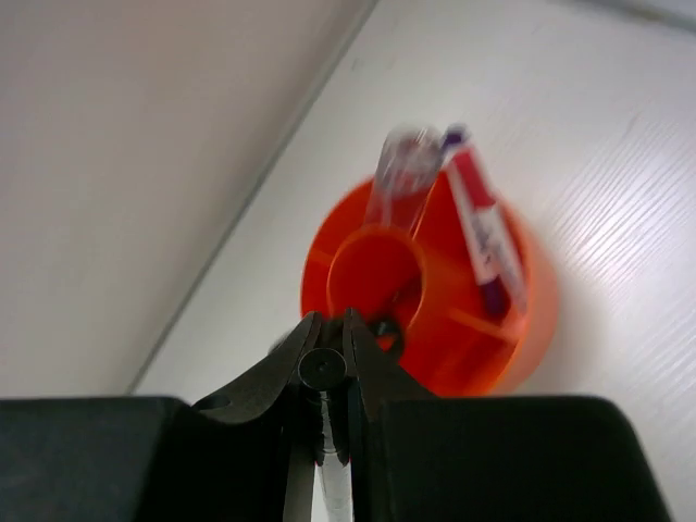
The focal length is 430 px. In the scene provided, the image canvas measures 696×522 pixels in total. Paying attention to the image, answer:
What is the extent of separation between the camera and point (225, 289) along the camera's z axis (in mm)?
490

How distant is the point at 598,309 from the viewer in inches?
10.53

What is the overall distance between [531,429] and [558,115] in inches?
12.67

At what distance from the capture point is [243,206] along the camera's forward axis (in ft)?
1.634

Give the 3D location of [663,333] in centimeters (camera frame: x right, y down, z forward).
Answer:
(18.2, 4.0, 24.6)

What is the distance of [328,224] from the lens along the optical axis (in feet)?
0.912

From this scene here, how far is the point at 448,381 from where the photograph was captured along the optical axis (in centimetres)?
22.9

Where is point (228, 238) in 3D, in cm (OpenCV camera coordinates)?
(-14.2, -3.0, 50.3)

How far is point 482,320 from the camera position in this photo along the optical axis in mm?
229

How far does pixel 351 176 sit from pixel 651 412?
11.36 inches

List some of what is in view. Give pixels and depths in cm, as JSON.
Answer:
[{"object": "stick", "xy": [323, 368], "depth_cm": 9.3}, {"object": "red pen", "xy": [484, 234], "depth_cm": 21.6}]

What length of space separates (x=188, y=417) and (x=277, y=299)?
0.402 meters

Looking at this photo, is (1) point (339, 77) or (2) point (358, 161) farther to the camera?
(1) point (339, 77)

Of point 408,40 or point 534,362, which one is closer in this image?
point 534,362

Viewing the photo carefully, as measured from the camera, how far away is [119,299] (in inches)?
19.60

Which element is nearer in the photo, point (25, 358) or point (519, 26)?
point (519, 26)

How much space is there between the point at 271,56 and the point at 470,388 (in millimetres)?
364

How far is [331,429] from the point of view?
0.106 meters
